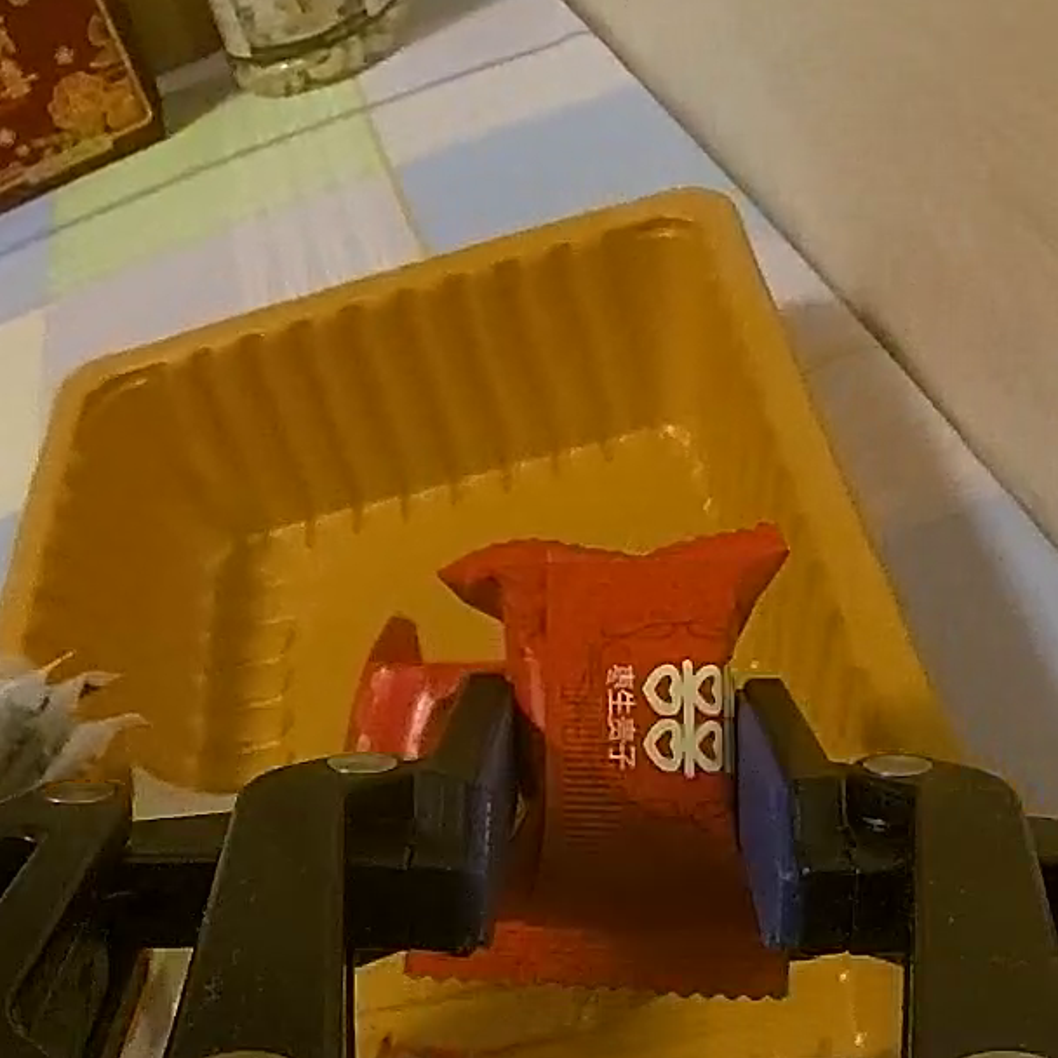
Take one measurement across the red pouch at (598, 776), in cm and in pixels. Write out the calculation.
True size: about 5.0 cm
Edge pixels: (598, 550), (598, 985)
Apparent size = 985 - 550 = 435 px
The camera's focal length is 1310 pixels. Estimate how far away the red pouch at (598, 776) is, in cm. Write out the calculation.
Distance = focal length * true size / apparent size = 1310 * 5.0 / 435 = 15.1 cm
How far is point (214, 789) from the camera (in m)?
0.34
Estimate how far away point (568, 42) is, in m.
0.64
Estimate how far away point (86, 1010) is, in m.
0.07
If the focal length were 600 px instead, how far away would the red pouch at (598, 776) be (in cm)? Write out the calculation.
Distance = focal length * true size / apparent size = 600 * 5.0 / 435 = 6.9 cm
